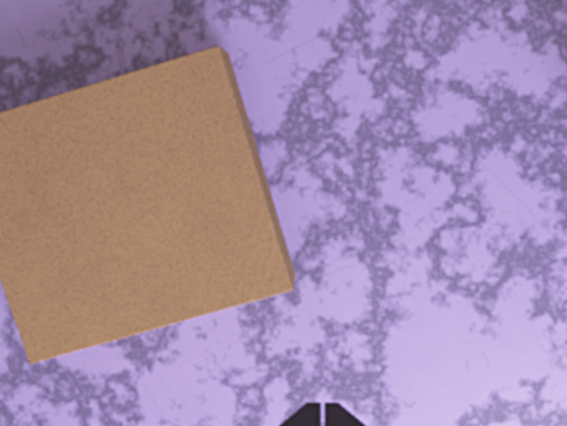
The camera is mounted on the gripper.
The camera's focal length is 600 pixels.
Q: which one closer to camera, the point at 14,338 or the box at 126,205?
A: the box at 126,205
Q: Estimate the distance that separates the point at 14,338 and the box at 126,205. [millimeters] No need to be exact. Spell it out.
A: one hundred seventy-three millimetres
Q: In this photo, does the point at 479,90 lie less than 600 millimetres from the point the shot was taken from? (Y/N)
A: Y
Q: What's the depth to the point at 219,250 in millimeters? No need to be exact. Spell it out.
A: four hundred forty-eight millimetres
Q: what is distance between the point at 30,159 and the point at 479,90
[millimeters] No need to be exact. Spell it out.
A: three hundred forty-five millimetres
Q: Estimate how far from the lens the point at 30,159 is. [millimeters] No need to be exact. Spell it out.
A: four hundred forty-six millimetres
